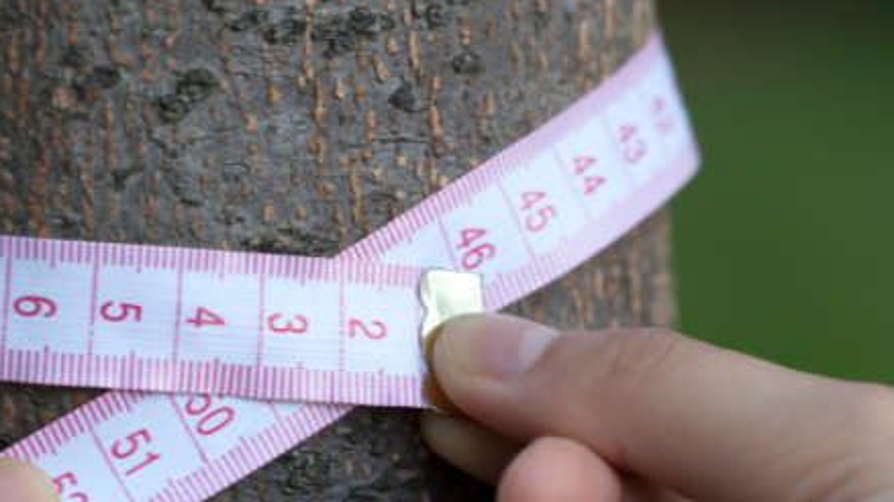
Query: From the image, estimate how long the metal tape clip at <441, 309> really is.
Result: Maybe 1.7 centimeters.
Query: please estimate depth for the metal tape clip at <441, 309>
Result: Close to 18.2 centimeters.
